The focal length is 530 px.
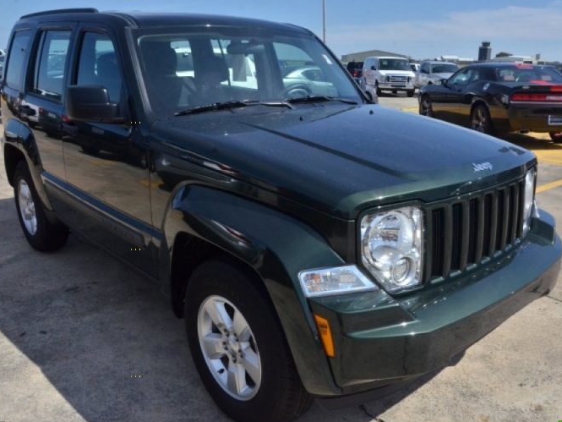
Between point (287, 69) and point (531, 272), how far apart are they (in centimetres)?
206

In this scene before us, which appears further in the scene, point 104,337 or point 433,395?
point 104,337

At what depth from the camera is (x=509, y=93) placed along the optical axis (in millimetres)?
9372

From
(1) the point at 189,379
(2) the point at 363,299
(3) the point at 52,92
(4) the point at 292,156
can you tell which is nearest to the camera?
(2) the point at 363,299

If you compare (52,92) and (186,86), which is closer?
(186,86)

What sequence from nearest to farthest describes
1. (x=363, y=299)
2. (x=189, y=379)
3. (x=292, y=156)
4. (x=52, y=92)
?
(x=363, y=299)
(x=292, y=156)
(x=189, y=379)
(x=52, y=92)

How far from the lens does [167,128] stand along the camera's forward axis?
9.25 ft

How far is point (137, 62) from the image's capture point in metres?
3.04

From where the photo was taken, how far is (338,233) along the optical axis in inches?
79.5

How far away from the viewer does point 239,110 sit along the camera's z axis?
10.1 feet

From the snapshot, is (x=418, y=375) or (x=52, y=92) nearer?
(x=418, y=375)

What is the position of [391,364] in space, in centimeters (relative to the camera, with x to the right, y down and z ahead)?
(42, 58, 200)

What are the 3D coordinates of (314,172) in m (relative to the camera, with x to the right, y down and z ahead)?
(0.14, -0.16, 2.19)

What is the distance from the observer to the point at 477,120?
10367 mm

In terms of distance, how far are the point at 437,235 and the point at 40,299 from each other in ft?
9.82

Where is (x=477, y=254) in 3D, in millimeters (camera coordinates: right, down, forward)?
(900, 201, 2401)

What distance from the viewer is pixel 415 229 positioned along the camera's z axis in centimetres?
215

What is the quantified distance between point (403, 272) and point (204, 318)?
1039 mm

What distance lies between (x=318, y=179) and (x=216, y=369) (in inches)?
44.6

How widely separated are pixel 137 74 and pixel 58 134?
1.18 metres

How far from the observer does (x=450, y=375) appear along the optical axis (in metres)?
2.92

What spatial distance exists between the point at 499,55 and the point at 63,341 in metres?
72.0

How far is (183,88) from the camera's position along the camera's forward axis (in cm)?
308
